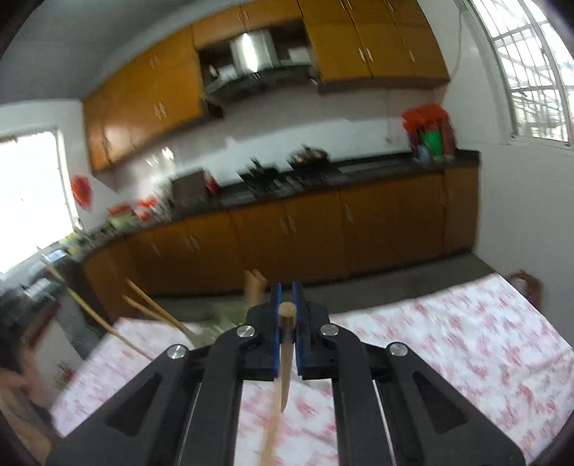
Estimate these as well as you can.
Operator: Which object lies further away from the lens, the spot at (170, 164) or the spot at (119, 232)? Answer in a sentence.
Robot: Of the spot at (170, 164) and the spot at (119, 232), the one with the larger depth is the spot at (170, 164).
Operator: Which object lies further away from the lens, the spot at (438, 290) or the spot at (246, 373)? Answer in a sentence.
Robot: Of the spot at (438, 290) and the spot at (246, 373), the one with the larger depth is the spot at (438, 290).
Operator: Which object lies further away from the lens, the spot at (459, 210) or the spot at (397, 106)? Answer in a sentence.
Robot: Of the spot at (459, 210) and the spot at (397, 106), the one with the larger depth is the spot at (397, 106).
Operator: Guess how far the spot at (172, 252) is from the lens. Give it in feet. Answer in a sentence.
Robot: The distance from the camera to the spot at (172, 252) is 5.5 feet.
